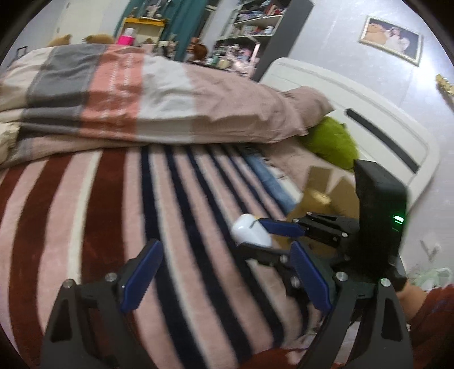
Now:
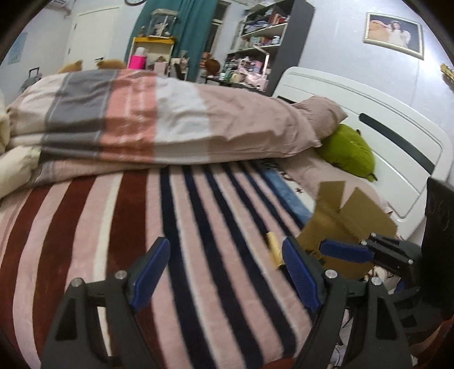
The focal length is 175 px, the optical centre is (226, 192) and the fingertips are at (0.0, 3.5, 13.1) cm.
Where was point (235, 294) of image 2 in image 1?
[220, 281]
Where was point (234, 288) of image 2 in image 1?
[218, 274]
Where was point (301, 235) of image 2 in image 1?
[287, 219]
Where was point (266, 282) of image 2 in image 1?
[250, 268]
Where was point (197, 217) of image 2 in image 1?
[178, 197]
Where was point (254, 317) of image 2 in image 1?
[241, 306]
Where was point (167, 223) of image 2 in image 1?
[146, 203]
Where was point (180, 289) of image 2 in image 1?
[161, 276]
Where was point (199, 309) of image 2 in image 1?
[183, 297]
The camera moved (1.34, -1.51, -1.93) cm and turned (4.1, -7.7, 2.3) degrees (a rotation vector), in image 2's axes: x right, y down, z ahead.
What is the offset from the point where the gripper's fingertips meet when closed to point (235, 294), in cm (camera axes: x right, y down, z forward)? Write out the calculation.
Match in image 1: (220, 281)
Lens distortion: too large to triangulate
Depth by eye ≈ 25.2 cm
Right of the camera ≈ 1.6 cm
Down from the camera ≈ 16.8 cm
Offset = (right, down, depth) - fingertips = (1.6, 16.8, 25.2) - (0.0, 3.5, 13.1) = (1.6, 13.3, 12.1) cm
If I closed now, would that point be between the fingertips? no
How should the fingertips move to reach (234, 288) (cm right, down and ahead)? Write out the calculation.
Match in image 1: (218, 274)
Lens distortion: too large to triangulate
Depth by eye ≈ 26.0 cm
Right of the camera ≈ 1.4 cm
Down from the camera ≈ 16.0 cm
Offset = (right, down, depth) - fingertips = (1.4, 16.0, 26.0) - (0.0, 3.5, 13.1) = (1.4, 12.5, 12.9) cm
If I closed now, would that point be between the fingertips? no
